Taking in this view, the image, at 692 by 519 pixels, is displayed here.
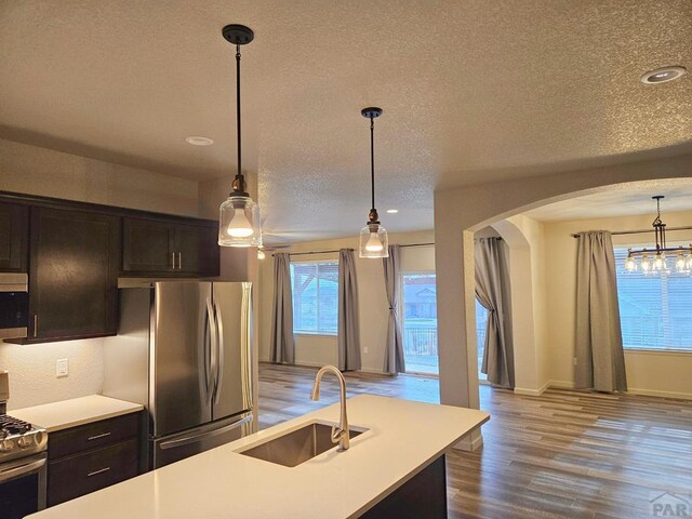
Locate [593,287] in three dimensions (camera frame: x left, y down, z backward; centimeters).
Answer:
(-368, 41, -657)

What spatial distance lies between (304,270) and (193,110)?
7167 mm

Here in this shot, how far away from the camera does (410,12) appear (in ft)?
5.07

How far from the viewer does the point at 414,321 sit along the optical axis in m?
8.23

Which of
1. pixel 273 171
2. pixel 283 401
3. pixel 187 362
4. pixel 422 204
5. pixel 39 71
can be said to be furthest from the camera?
pixel 283 401

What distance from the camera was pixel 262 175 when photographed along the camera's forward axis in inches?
150

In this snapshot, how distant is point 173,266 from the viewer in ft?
11.4

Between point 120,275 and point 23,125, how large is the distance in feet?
3.57

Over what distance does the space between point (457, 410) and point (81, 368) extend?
8.70ft

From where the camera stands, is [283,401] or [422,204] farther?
[283,401]

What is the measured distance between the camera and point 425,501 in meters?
2.23

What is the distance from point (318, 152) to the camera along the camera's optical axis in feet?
10.5

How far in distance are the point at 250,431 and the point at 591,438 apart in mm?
3575

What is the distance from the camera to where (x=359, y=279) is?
8.62 metres

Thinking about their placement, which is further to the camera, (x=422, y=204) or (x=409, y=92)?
(x=422, y=204)

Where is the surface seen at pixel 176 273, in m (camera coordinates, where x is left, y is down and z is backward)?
(1.34, 0.11, -3.50)

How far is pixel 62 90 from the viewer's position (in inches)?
83.4

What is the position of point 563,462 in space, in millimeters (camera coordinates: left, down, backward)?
(-1986, 1848, -4020)

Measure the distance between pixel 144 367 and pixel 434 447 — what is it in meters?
1.96

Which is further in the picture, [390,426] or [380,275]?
[380,275]

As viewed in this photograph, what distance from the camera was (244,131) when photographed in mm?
2709

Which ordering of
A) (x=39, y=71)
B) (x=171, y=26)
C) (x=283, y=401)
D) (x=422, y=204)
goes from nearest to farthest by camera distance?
(x=171, y=26), (x=39, y=71), (x=422, y=204), (x=283, y=401)

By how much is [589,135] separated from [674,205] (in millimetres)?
3914
